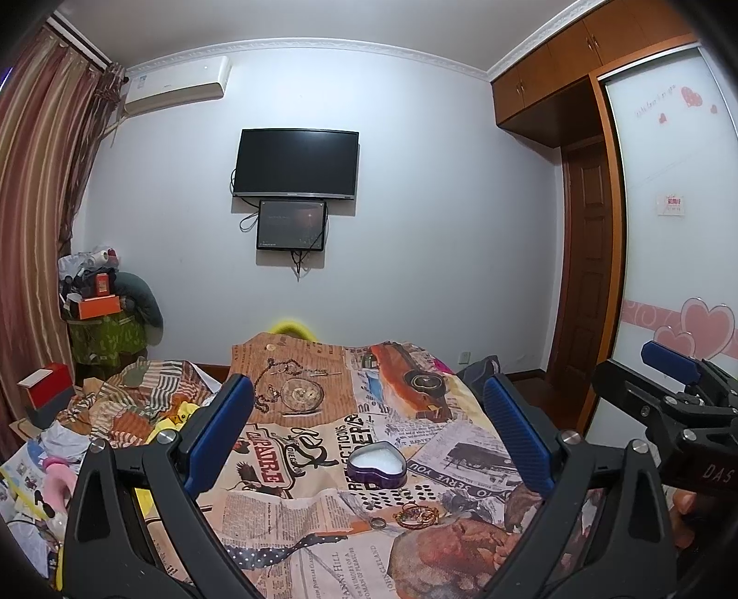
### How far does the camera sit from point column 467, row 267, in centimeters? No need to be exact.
roughly 185 cm

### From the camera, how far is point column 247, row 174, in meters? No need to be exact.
roughly 1.43 m

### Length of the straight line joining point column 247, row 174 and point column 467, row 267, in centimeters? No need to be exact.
roughly 152 cm

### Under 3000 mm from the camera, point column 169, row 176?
yes

